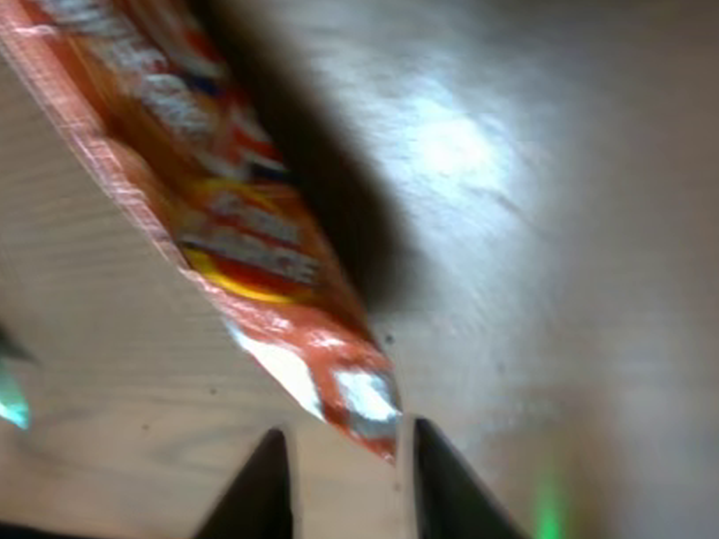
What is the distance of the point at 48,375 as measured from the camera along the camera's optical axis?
22.9cm

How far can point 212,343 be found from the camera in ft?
0.605

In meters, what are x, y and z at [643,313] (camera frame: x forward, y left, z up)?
(0.137, -0.067, -0.010)

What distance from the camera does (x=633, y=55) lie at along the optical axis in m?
0.093

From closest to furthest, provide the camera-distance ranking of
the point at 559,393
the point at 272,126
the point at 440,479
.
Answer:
1. the point at 440,479
2. the point at 272,126
3. the point at 559,393

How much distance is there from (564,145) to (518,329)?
57 millimetres

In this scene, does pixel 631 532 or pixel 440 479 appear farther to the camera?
pixel 631 532

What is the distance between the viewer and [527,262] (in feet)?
0.432

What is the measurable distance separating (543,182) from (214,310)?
101mm

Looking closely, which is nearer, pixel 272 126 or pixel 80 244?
pixel 272 126

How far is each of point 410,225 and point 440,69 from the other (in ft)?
0.126

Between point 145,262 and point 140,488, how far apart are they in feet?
0.686

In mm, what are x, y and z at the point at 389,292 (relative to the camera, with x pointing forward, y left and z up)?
(149, -8, -6)

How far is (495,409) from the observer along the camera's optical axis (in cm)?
18.2

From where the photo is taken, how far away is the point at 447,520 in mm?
64

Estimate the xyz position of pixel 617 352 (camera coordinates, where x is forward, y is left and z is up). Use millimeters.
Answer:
(150, -66, -21)

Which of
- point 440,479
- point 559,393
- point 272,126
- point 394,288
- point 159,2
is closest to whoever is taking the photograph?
point 440,479

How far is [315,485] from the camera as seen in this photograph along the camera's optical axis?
259 millimetres

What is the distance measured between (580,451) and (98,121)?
0.174m

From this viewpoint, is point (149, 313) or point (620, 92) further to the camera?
point (149, 313)

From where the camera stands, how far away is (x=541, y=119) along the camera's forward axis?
10.4cm

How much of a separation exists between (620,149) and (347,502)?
215 mm

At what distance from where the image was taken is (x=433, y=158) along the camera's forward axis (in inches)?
4.52
